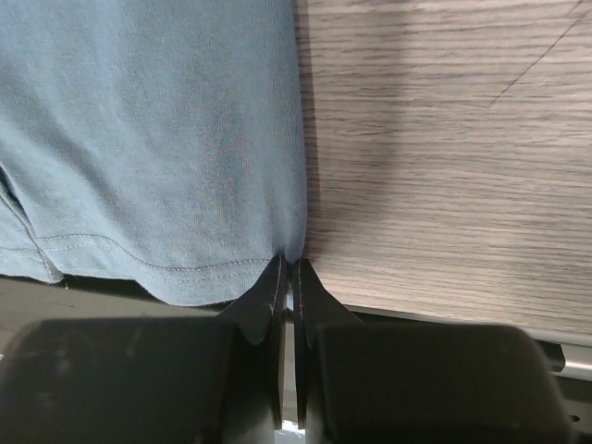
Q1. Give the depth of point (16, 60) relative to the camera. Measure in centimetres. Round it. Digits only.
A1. 12

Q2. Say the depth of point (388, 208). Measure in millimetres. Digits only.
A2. 125

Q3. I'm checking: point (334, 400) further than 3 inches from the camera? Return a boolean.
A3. False

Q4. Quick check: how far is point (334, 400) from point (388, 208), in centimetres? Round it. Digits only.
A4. 10

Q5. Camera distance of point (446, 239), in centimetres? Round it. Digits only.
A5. 13

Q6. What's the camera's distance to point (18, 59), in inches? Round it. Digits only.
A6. 5

